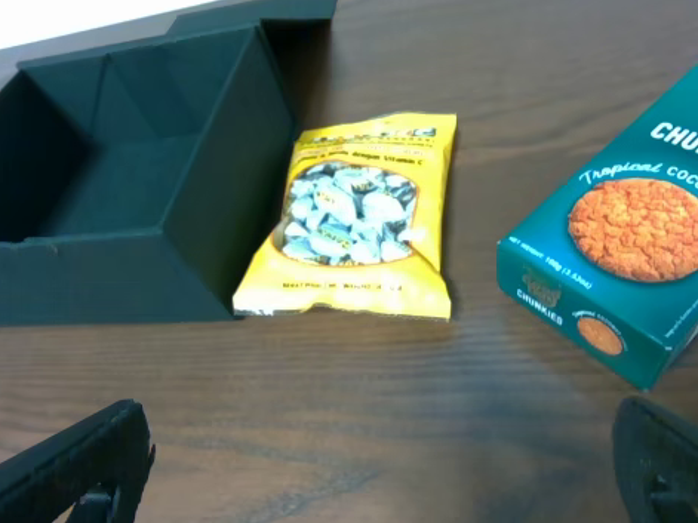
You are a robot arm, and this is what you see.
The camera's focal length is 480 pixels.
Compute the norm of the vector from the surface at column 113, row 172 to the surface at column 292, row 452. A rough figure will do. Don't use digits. twenty-nine centimetres
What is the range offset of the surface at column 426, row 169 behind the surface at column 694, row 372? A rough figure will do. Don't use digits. nine centimetres
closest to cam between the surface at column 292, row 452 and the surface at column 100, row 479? the surface at column 100, row 479
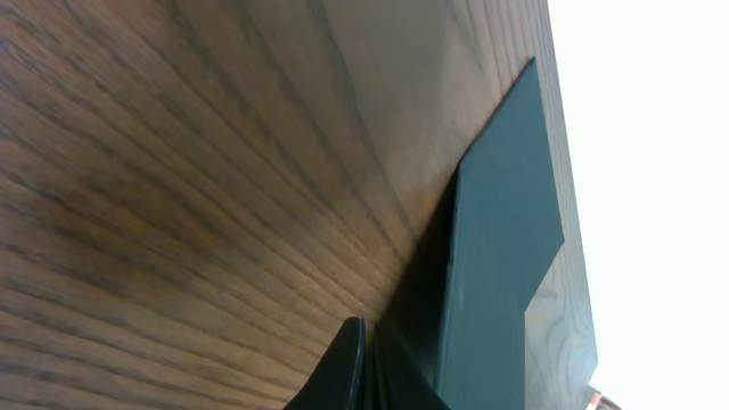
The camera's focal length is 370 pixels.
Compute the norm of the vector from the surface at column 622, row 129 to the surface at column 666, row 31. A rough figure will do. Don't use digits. eight centimetres
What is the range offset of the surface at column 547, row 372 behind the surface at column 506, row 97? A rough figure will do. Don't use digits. twenty-nine centimetres
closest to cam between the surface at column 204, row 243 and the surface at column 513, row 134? the surface at column 204, row 243
